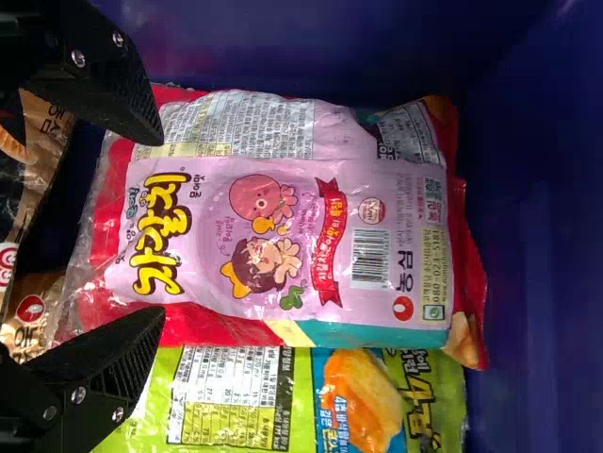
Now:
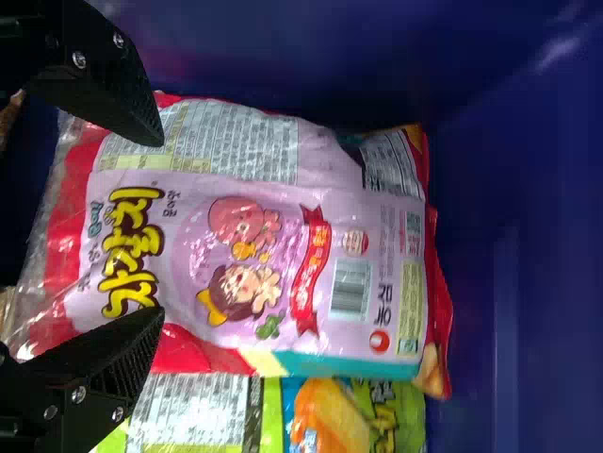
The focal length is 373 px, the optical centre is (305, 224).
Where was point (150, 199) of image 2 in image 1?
[179, 183]
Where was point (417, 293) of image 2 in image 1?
[441, 260]
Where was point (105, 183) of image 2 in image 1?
[141, 171]
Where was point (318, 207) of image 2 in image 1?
[334, 179]
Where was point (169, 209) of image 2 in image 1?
[194, 191]
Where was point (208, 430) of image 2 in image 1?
[243, 393]
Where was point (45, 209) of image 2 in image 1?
[93, 196]
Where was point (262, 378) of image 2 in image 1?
[292, 347]
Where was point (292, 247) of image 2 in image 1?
[309, 219]
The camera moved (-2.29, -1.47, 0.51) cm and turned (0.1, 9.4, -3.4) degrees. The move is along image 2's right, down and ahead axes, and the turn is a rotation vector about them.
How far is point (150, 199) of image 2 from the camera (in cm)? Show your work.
Match in image 1: (179, 183)
Lens distortion: small
Corrected for the turn = (179, 183) rotated by (-0.1, -9.4, 3.4) degrees = (109, 171)
Parallax in x = 109 − 150 = -41 px
Pixels from centre = 109 − 305 = -196 px
Depth = (focal length × move right − pixels from centre × move ahead) ÷ parallax = (373 × (-2.29) − (-196) × 0.51) ÷ (-41) = (-854.17 − (-99.96)) ÷ (-41) = -754.21 ÷ (-41) = 18.4 cm
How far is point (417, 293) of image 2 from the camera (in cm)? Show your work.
Match in image 1: (441, 260)
Lens distortion: small
Corrected for the turn = (441, 260) rotated by (-0.1, -9.4, 3.4) degrees = (373, 265)
Parallax in x = 373 − 417 = -44 px
Pixels from centre = 373 − 305 = 68 px
Depth = (focal length × move right − pixels from centre × move ahead) ÷ parallax = (373 × (-2.29) − 68 × 0.51) ÷ (-44) = (-854.17 − 34.68) ÷ (-44) = -888.85 ÷ (-44) = 20.2 cm
